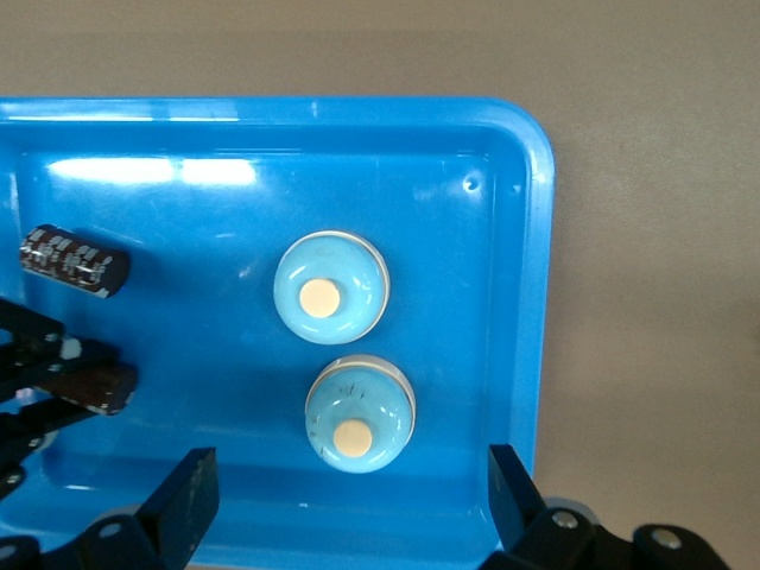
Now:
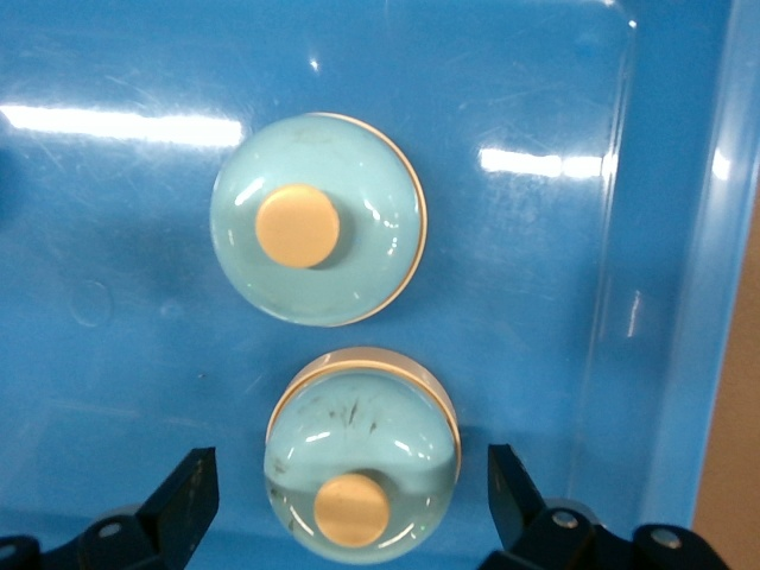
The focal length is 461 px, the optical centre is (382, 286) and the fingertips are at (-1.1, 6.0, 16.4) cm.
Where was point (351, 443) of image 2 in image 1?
[351, 405]
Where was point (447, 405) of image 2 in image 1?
[404, 384]
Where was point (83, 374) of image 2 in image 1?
[198, 376]
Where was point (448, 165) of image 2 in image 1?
[400, 251]
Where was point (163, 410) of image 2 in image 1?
[244, 395]
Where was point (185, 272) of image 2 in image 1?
[255, 316]
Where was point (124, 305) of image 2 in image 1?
[221, 335]
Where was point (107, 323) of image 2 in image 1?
[211, 346]
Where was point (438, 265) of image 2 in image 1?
[398, 306]
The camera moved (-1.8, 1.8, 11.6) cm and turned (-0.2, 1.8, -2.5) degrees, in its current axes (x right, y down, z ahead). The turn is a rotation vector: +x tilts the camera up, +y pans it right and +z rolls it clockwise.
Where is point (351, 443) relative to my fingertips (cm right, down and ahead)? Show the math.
Same point in image 1: (351, 405)
Lens distortion: small
Without the rotation = (351, 405) rotated by (0.2, -1.8, 2.5) degrees = (331, 402)
Disparity in y = 402 − 443 = -41 px
Pixels from centre = 402 − 286 = 116 px
Depth = (focal length × move down − pixels from centre × move ahead) / disparity = (461 × 1.8 − 116 × 11.6) / (-41) = (829.8 − 1345.6) / (-41) = -515.8 / (-41) = 12.6 cm
Right of the camera = (x − centre x) × depth / focal length = (351 − 382) × 12.6 / 461 = -0.8 cm
Down from the camera = (y − centre y) × depth / focal length = (443 − 286) × 12.6 / 461 = 4.3 cm
From the fingertips = (right, down, depth) − fingertips = (-0.8, 4.3, 12.6) − (-1.1, 6.0, 16.4) = (0.3, -1.7, -3.8) cm
Is that point where the fingertips would close? no
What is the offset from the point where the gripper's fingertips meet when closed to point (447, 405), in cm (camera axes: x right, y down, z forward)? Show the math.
Same point in image 1: (404, 384)
Lens distortion: small
Without the rotation = (404, 384) rotated by (0.2, -1.8, 2.5) degrees = (385, 383)
Disparity in x = 385 − 447 = -62 px
Pixels from centre = 385 − 382 = 3 px
Depth = (focal length × move right − pixels from centre × move ahead) / disparity = (461 × (-1.8) − 3 × 11.6) / (-62) = (-829.8 − 34.8) / (-62) = -864.6 / (-62) = 13.9 cm
Right of the camera = (x − centre x) × depth / focal length = (447 − 382) × 13.9 / 461 = 2.0 cm
Down from the camera = (y − centre y) × depth / focal length = (405 − 286) × 13.9 / 461 = 3.6 cm
From the fingertips = (right, down, depth) − fingertips = (2.0, 3.6, 13.9) − (-1.1, 6.0, 16.4) = (3.1, -2.4, -2.5) cm
Is that point where the fingertips would close? no
